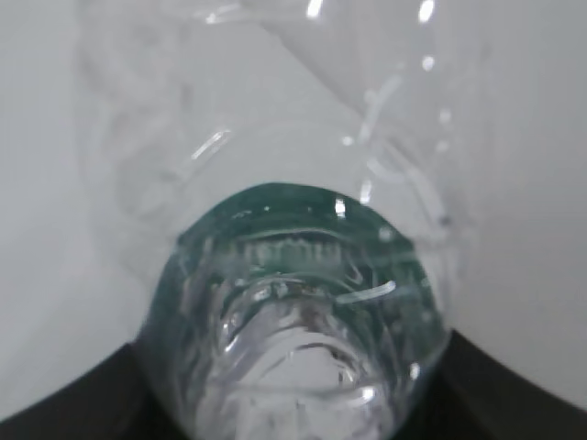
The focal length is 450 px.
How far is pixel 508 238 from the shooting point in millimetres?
289

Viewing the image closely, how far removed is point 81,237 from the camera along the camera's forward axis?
0.29 metres

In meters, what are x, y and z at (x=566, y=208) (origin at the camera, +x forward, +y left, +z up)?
(0.284, -0.169, -0.003)

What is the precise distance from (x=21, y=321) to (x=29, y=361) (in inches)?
0.89

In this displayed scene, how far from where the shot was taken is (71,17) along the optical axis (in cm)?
34.8

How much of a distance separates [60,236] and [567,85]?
0.34m

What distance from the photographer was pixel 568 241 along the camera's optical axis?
0.916ft

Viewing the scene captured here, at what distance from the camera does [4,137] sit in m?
0.29

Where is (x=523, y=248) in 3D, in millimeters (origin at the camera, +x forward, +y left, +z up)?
(285, -143, -28)

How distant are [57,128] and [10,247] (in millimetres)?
92

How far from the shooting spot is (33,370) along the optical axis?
0.792 ft

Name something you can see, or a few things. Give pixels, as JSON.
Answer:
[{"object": "clear Nongfu Spring water bottle", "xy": [293, 303]}]

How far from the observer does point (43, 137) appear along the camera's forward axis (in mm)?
306

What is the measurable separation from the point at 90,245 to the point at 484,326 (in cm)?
25.3

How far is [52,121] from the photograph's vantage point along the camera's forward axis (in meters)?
0.31
